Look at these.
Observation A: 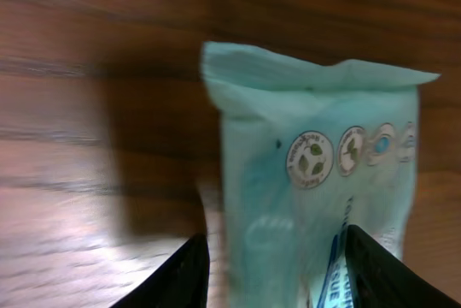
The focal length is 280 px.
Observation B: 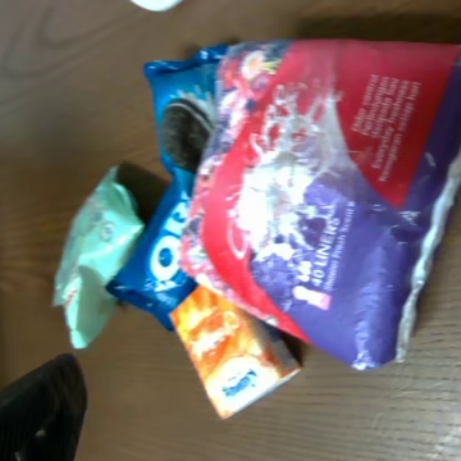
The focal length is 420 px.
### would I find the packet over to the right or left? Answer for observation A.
Right

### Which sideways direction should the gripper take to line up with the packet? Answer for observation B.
Right

